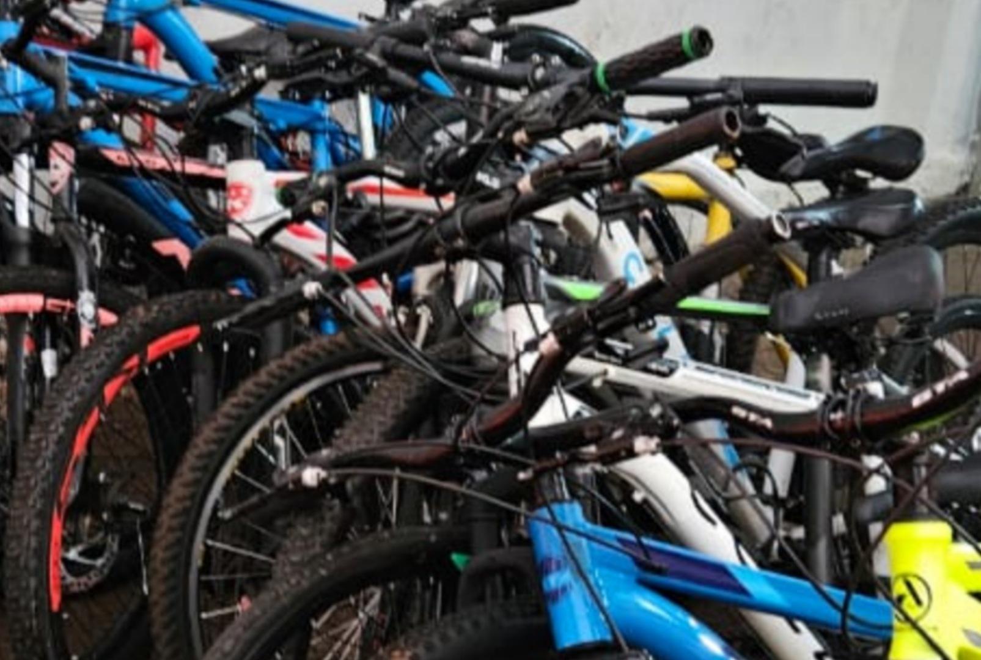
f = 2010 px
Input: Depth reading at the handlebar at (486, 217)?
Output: 2.11 m.
